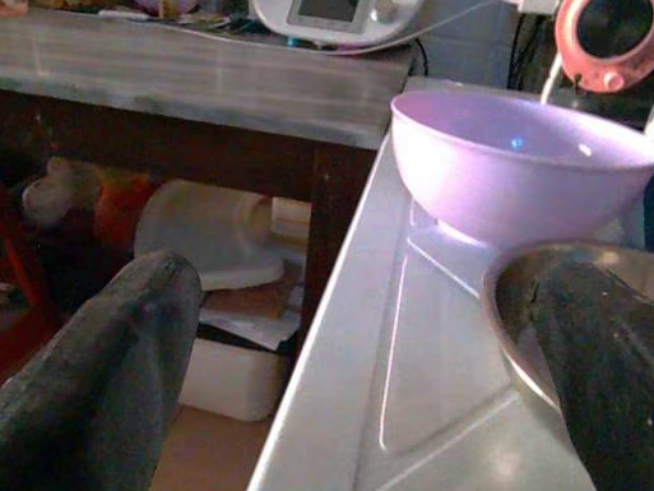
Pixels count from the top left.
- depth of the surface at x=222, y=171
Answer in cm. Number only.
= 54.9
- Calculate the distance from the surface at x=92, y=8 to the surface at x=222, y=171. Answer in cm. Number only.
= 58.2
- Taking 10 cm as the threshold, is the surface at x=477, y=472 beyond it from the camera?
= Yep
- Seen from the camera, which is farther off, the surface at x=80, y=114 or the surface at x=346, y=55?
= surface at x=346, y=55
